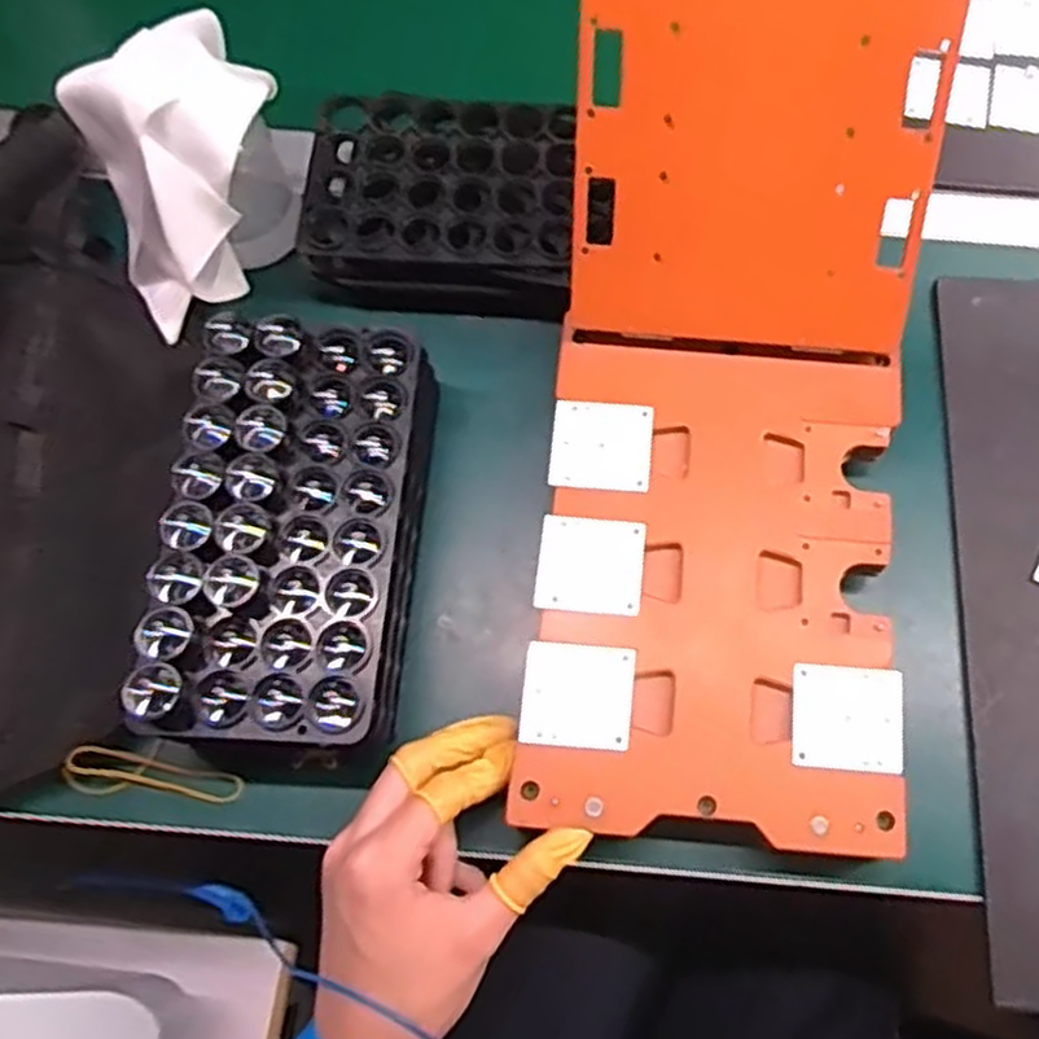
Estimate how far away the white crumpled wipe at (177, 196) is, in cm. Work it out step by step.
Edges: (141, 29), (248, 292)
True span ~ 14.1 cm
Span in pixels = sqrt((248 - 141)**2 + (292 - 29)**2) = 284 px
Focal length ~ 930 px
Distance = focal length * true span / span in pixels = 930 * 14.1 / 284 = 46.2 cm
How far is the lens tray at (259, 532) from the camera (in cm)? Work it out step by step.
Edges: (292, 317), (228, 742)
True span ~ 20.2 cm
Span in pixels = sqrt((292 - 228)**2 + (742 - 317)**2) = 430 px
Distance = focal length * true span / span in pixels = 930 * 20.2 / 430 = 43.7 cm
